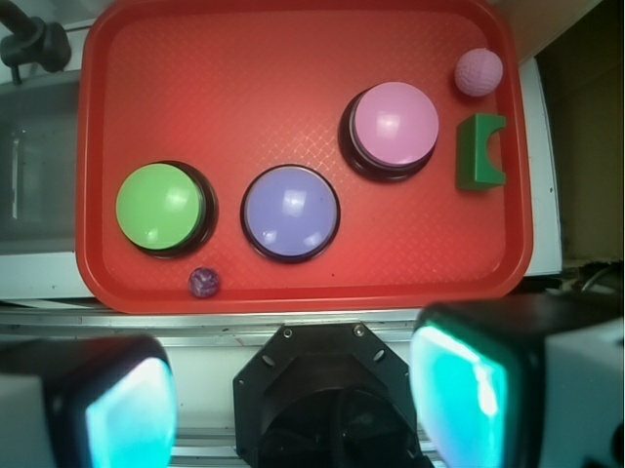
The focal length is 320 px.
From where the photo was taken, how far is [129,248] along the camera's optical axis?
286mm

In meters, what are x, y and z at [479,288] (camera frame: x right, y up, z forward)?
(0.166, -0.045, 0.286)

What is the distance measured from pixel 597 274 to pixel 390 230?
0.684ft

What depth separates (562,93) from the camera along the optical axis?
30.0cm

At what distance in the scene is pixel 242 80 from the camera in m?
0.297

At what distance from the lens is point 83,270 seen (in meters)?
0.271

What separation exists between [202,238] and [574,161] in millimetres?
363

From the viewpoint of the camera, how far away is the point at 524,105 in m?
0.309

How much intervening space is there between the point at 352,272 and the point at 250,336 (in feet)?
0.349

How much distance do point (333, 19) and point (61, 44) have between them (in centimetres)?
26.5

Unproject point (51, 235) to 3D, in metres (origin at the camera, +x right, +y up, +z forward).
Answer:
(-0.228, 0.003, 0.286)

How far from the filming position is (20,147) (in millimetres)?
290

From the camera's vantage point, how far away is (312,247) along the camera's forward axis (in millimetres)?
257

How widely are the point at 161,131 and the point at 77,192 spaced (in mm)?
93

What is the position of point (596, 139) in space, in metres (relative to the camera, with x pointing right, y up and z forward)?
(0.279, 0.092, 0.271)

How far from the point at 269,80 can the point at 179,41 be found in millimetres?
96

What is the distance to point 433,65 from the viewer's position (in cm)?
30.3

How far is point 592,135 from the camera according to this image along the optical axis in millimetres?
274
